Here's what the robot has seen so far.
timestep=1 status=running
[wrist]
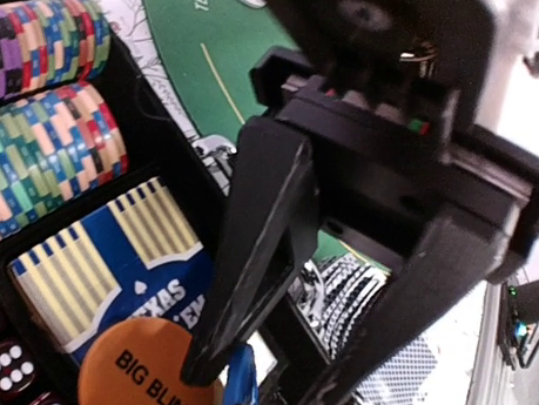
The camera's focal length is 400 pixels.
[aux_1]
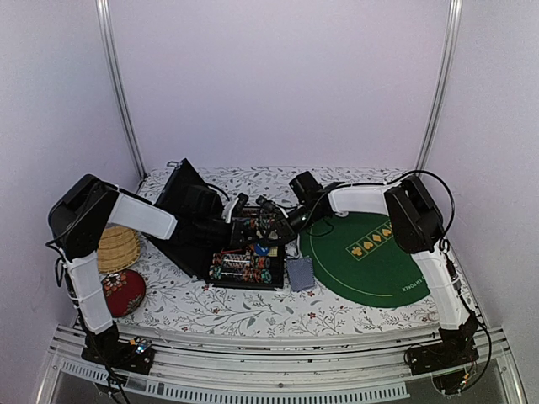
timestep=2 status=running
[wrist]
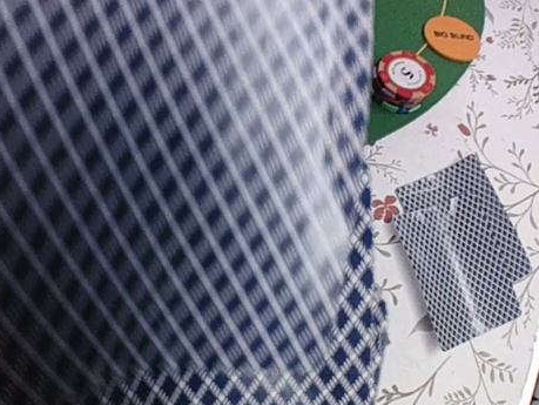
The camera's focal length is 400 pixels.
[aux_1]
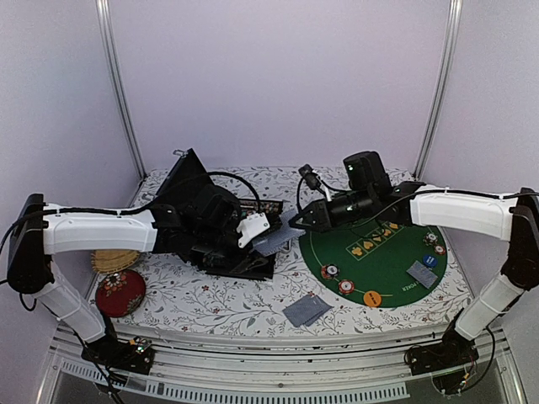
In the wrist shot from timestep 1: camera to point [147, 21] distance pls 0.216 m
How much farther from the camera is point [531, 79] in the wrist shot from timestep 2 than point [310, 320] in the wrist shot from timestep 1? 0.086 m
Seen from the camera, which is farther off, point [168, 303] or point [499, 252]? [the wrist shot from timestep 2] Point [499, 252]
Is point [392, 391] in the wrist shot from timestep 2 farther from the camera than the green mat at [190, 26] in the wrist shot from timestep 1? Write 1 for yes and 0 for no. 0
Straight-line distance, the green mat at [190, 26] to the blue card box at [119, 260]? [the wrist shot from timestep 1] 0.176 m
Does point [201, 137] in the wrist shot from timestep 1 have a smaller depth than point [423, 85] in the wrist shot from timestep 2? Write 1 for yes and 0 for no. 1
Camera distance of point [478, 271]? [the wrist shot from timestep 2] 0.221 m
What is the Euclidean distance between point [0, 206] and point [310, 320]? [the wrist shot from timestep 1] 0.142 m
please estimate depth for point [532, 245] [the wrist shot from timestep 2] 0.224 m
